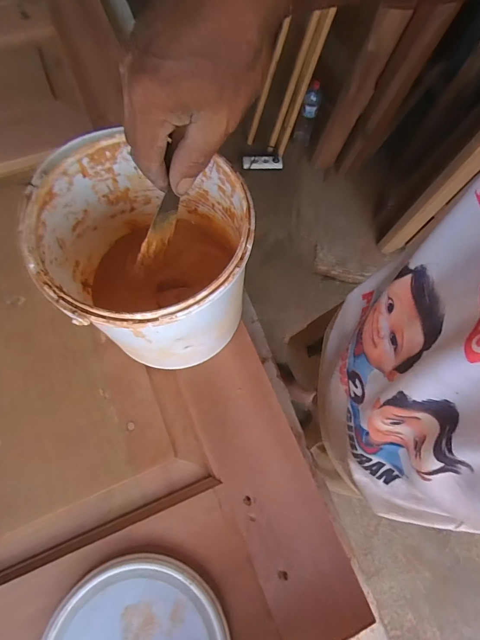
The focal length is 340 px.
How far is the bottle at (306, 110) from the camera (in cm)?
163.4
